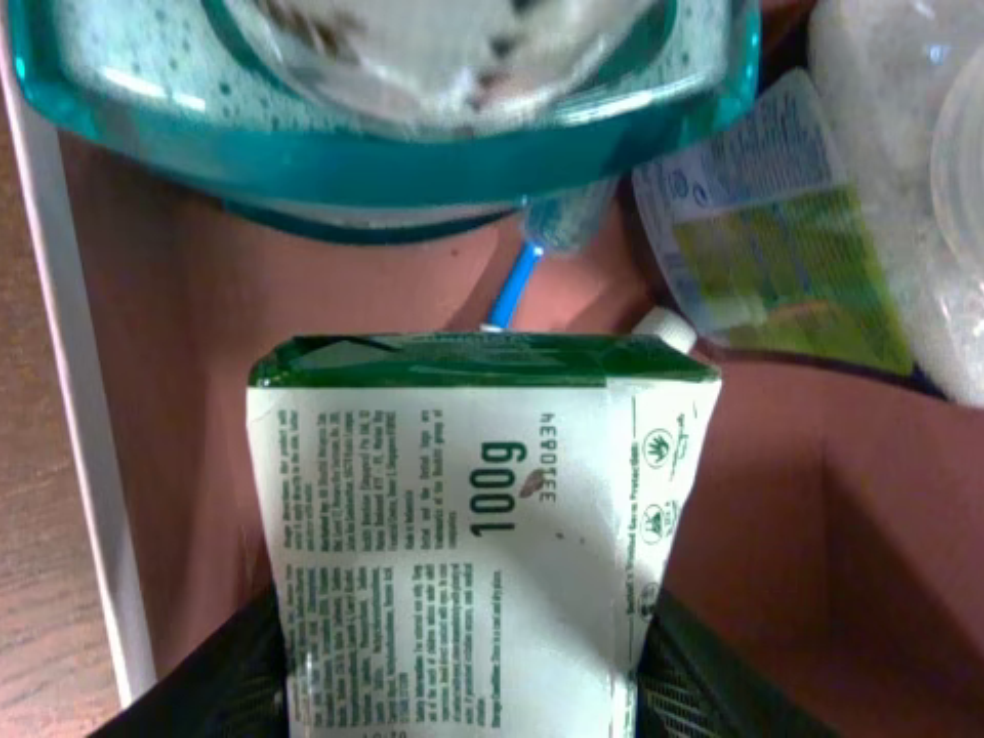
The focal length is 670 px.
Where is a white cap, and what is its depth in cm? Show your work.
Position in the image: (665, 318)
Edge pixels: (643, 318), (696, 340)
Size in pixels = √((696 - 643)² + (340 - 318)²) = 57 px
True size ≈ 1.7 cm
Depth = focal length · true size / size in pixels = 670 · 1.7 / 57 = 20.0 cm
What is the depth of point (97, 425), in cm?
10.2
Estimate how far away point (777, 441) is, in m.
0.218
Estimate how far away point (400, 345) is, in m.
0.078
